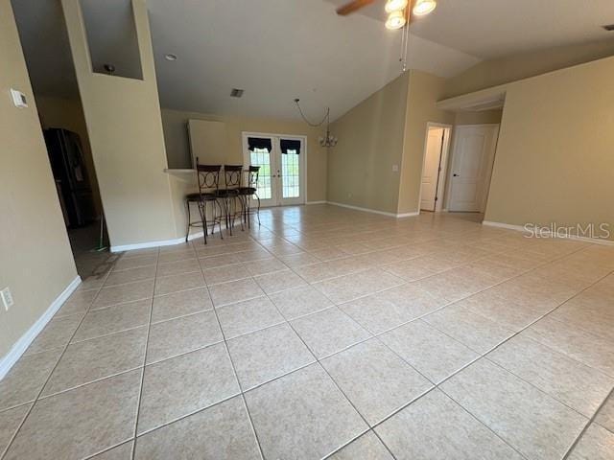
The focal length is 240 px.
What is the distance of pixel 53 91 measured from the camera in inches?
183

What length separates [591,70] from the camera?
3.40 metres

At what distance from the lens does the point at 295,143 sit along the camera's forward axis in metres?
7.09

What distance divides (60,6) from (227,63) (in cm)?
209

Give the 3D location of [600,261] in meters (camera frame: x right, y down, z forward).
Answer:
(3.47, 0.37, 2.87)

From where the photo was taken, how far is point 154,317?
1811 millimetres

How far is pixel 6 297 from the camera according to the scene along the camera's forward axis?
141cm

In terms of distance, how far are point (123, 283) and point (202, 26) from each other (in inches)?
142

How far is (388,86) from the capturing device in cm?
537

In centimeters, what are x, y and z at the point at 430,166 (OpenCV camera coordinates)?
(322, -167, 633)

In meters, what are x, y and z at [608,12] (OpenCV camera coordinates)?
(3.59, -2.58, 2.88)

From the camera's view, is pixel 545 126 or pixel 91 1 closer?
pixel 91 1

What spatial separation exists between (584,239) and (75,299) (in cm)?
638

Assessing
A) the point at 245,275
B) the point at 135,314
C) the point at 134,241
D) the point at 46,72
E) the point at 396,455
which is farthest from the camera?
the point at 46,72

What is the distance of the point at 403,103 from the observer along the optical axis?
5.07 m

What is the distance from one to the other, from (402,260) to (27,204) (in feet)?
11.2

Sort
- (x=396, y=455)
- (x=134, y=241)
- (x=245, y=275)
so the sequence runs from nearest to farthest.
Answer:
1. (x=396, y=455)
2. (x=245, y=275)
3. (x=134, y=241)

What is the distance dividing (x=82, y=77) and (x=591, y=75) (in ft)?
21.6

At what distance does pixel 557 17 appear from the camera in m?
3.14

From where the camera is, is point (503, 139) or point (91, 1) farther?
point (503, 139)

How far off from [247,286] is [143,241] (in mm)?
2044

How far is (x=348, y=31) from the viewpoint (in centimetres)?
385

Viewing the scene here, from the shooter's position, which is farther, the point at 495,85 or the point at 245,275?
the point at 495,85
